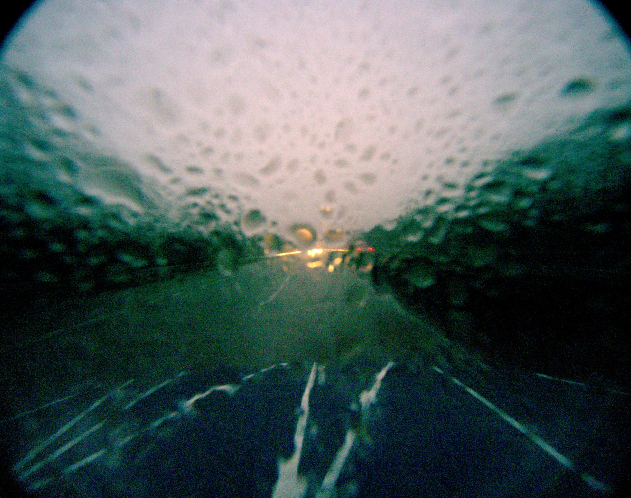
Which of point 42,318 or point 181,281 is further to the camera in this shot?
point 181,281

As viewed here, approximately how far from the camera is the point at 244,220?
6835 cm

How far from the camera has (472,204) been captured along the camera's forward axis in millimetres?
44654

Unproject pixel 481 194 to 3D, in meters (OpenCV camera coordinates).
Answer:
(31.79, -10.98, 42.70)

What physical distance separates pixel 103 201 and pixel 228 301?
148ft

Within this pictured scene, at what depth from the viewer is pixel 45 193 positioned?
72.3 feet

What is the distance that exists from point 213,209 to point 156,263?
17.7 metres

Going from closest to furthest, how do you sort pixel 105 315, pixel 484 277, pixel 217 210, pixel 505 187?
pixel 484 277
pixel 105 315
pixel 505 187
pixel 217 210

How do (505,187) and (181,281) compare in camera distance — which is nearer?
(181,281)

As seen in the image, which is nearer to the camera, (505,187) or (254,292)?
(254,292)

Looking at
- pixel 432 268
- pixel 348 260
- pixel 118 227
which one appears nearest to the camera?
pixel 432 268

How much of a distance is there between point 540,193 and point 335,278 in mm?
45366

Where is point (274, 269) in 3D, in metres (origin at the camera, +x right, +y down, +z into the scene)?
(-3.60, 1.54, 19.00)

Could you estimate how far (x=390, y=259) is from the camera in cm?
1281

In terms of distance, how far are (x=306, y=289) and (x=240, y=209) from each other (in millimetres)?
65519

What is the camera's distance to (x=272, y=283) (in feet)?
37.1

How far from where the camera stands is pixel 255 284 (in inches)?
427

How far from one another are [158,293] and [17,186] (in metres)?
29.4

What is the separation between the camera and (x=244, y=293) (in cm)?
872

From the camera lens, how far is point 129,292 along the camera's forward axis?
33.7 ft

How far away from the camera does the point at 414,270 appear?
8.55 meters

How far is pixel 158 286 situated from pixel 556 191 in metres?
53.3

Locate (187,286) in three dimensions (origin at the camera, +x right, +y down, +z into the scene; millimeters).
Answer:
(-6430, 1758, 11012)
